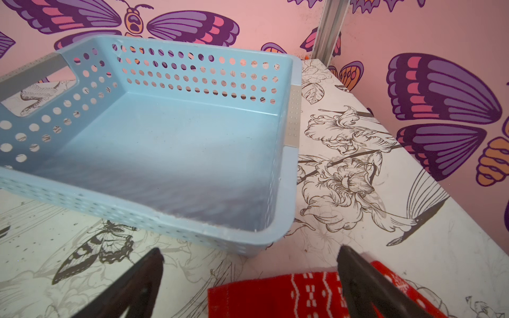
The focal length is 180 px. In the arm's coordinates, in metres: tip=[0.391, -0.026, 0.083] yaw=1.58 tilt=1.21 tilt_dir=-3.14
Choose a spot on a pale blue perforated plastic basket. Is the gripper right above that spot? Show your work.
Pale blue perforated plastic basket: pixel (193, 71)
Where the gripper would land: (250, 283)
Error right in the image ≈ -0.087 m
Error up in the image ≈ 0.239 m
Image right, in the arm's axes = (cos(yaw), sin(yaw)) = (cos(1.58), sin(1.58)) = (-0.009, 1.000)
Image up, in the arm's axes = (-sin(yaw), cos(yaw)) = (-1.000, -0.009)
Move = error right * image right + error up * image up = -0.087 * (-0.009, 1.000) + 0.239 * (-1.000, -0.009) = (-0.238, -0.089) m
Target = tip + move = (0.391, -0.026) + (-0.238, -0.089) = (0.153, -0.115) m
Distance to move = sqrt((-0.238)^2 + (-0.089)^2) = 0.254 m
Lined up (within 0.02 m)? 0.254 >= 0.02, so no
